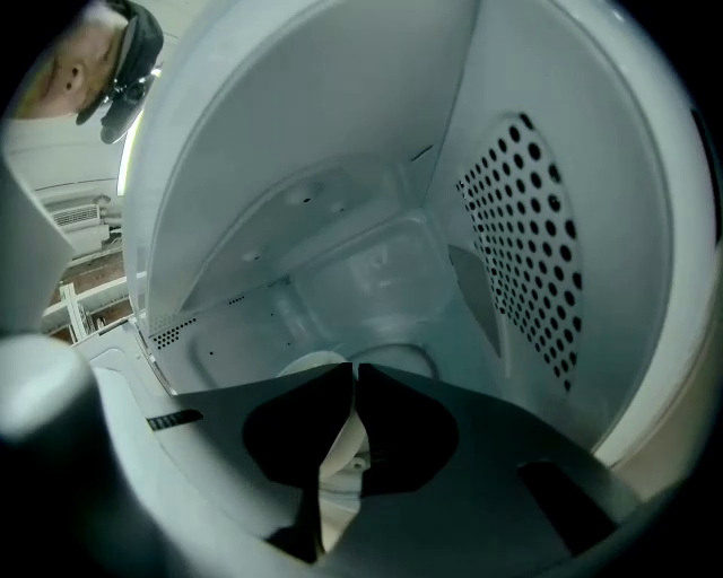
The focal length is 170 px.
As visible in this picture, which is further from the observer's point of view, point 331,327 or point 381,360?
point 331,327

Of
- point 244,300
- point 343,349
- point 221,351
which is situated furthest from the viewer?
point 343,349

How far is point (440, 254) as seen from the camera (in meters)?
0.238

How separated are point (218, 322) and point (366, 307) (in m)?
0.240

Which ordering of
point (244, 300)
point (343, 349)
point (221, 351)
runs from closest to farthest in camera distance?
1. point (221, 351)
2. point (244, 300)
3. point (343, 349)

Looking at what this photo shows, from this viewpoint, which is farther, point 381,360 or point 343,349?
point 343,349

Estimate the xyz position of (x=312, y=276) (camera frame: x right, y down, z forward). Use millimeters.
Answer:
(-94, -16, 325)

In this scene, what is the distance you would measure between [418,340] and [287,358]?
0.227 metres

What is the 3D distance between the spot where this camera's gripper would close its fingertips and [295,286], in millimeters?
269

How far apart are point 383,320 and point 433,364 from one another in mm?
136

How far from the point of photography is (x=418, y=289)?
27.4cm

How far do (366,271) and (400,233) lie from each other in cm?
8.7

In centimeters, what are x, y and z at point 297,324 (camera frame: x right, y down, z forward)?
(-12.8, 8.2, 33.1)

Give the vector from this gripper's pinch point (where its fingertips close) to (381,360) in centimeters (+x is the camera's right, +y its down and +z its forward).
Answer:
(3.7, 5.9, 13.1)

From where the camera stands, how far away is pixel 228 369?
18.1cm

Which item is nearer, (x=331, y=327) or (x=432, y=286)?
(x=432, y=286)

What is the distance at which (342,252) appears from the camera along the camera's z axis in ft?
0.970

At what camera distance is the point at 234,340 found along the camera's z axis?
0.207 m

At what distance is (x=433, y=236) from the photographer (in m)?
0.234

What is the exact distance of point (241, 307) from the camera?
0.233 metres

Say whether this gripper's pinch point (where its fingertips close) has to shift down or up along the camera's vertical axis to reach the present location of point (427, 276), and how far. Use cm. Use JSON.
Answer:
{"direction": "up", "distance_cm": 6.6}

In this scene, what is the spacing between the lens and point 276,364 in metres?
0.256

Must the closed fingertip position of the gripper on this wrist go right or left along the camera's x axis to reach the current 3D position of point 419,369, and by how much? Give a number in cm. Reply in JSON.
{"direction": "right", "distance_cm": 7.9}

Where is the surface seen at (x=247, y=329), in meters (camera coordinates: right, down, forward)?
(-0.176, 0.070, 0.236)

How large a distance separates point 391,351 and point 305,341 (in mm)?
182

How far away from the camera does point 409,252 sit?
0.261m

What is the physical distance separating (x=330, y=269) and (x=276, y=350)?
0.573ft
